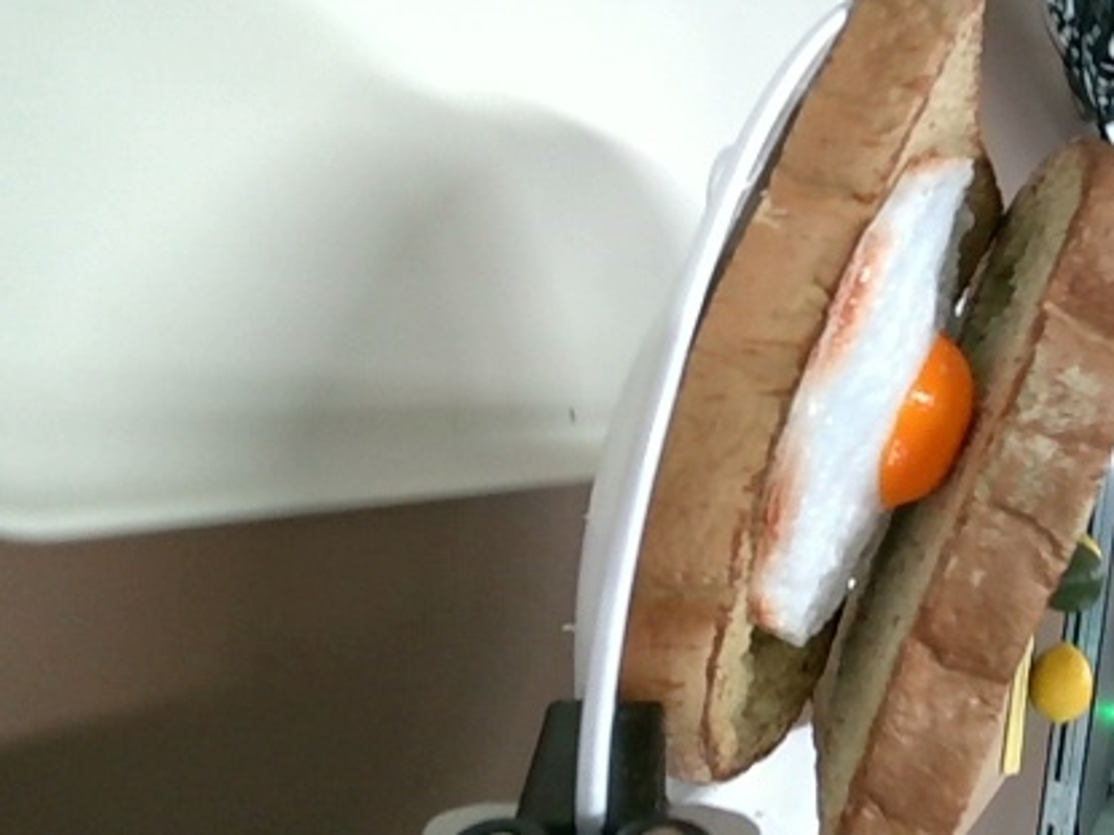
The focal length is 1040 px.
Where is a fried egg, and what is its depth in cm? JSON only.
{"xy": [922, 422], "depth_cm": 17.2}
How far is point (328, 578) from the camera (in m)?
0.217
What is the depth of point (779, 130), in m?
0.159
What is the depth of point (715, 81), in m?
0.345
